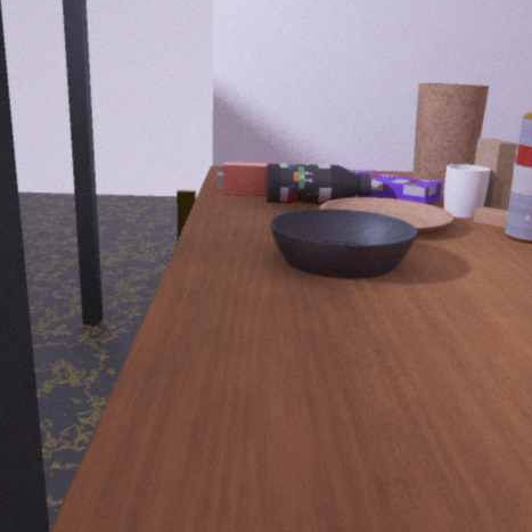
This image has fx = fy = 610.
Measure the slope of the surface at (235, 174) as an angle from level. 90 degrees
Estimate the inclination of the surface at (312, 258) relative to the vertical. 25 degrees
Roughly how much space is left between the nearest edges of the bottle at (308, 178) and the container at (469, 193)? 9 cm
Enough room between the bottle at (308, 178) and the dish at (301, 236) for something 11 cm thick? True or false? True
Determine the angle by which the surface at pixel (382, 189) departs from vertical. 0 degrees
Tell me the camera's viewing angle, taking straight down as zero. 72 degrees
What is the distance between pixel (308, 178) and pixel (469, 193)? 20 cm
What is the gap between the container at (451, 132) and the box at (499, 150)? 11 cm
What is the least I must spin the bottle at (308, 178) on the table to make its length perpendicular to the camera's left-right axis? 85 degrees
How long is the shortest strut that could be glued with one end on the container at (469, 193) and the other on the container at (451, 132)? 13 cm
